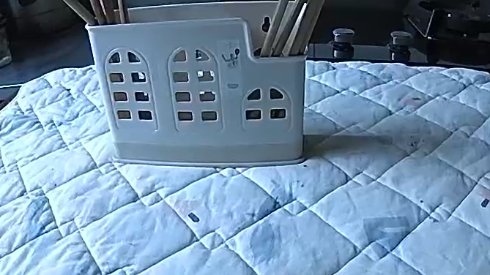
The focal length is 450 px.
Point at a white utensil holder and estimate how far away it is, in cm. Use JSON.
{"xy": [190, 93], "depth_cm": 38.7}
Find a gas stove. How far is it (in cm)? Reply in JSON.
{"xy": [446, 37], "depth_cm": 79.2}
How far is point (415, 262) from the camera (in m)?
0.305
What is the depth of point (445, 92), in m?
0.543
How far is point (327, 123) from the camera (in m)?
0.483
